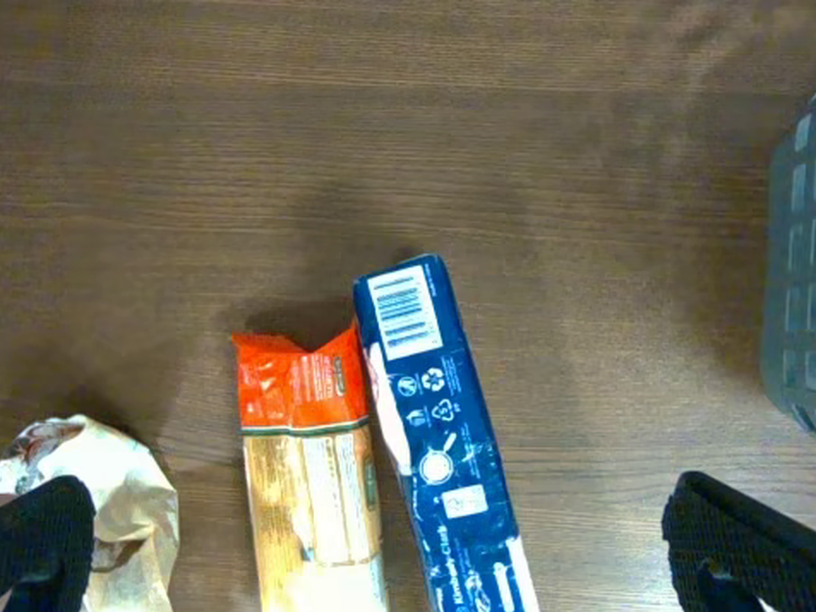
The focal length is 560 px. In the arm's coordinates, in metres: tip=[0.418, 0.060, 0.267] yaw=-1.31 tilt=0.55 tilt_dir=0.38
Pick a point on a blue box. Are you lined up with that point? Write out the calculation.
Blue box: at (427, 396)
Where the gripper would land: (422, 407)
Error right in the picture ≈ 0.004 m
Error up in the picture ≈ 0.006 m
Picture right, in the arm's axes = (cos(yaw), sin(yaw)) = (cos(-1.31), sin(-1.31)) = (0.258, -0.966)
Picture up, in the arm's axes = (-sin(yaw), cos(yaw)) = (0.966, 0.258)
Move = error right × picture right + error up × picture up = 0.004 × (0.258, -0.966) + 0.006 × (0.966, 0.258) = (0.007, -0.002) m
Target = tip + move = (0.418, 0.060) + (0.007, -0.002) = (0.425, 0.058) m
Length of the move = √(0.007² + (-0.002)²) = 0.007 m
Lined up (within 0.02 m)? 0.007 < 0.02, so yes
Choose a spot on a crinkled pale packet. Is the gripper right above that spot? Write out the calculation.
Crinkled pale packet: at (74, 446)
Where the gripper would land: (422, 407)
Error right in the picture ≈ -0.209 m
Error up in the picture ≈ -0.028 m
Picture right, in the arm's axes = (cos(yaw), sin(yaw)) = (cos(-1.31), sin(-1.31)) = (0.258, -0.966)
Picture up, in the arm's axes = (-sin(yaw), cos(yaw)) = (0.966, 0.258)
Move = error right × picture right + error up × picture up = -0.209 × (0.258, -0.966) + (-0.028) × (0.966, 0.258) = (-0.081, 0.195) m
Target = tip + move = (0.418, 0.060) + (-0.081, 0.195) = (0.337, 0.255) m
Length of the move = √((-0.081)² + 0.195²) = 0.211 m
Lined up (within 0.02 m)? 0.211 ≥ 0.02, so no
